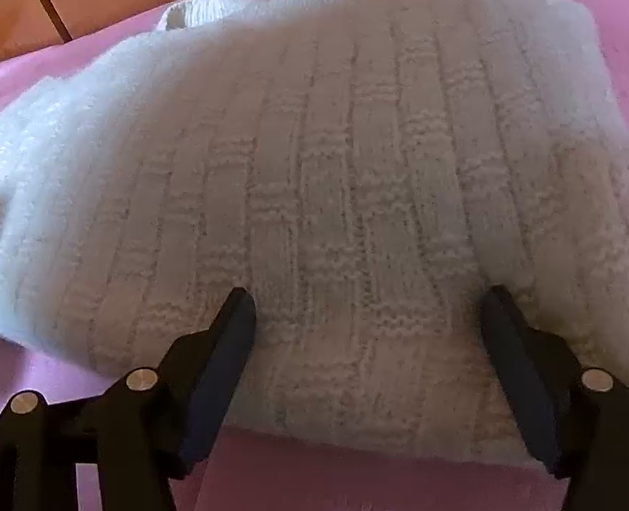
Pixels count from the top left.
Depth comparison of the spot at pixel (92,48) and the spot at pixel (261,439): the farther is the spot at pixel (92,48).
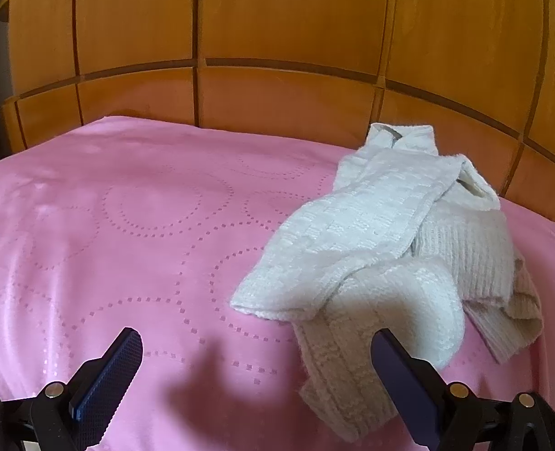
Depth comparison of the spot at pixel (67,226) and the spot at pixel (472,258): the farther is the spot at pixel (67,226).
